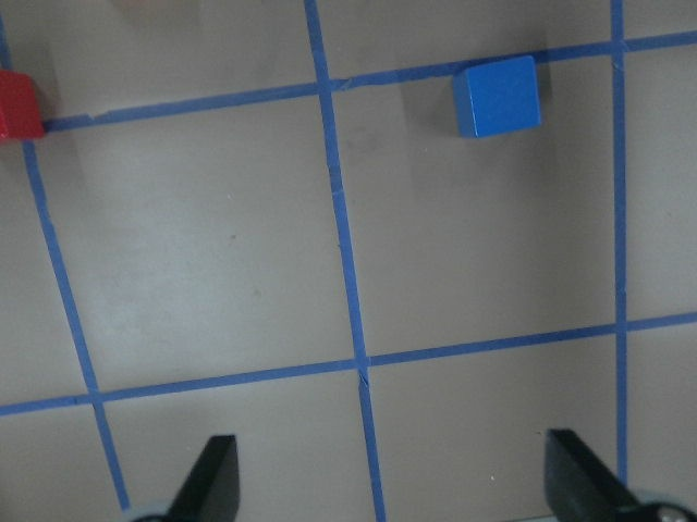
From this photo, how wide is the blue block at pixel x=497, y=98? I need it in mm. 61 mm
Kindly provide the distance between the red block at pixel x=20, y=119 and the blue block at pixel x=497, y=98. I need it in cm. 35.5 cm
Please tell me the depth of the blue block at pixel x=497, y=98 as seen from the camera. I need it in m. 0.362 m
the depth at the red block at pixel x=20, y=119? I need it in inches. 14.9 in
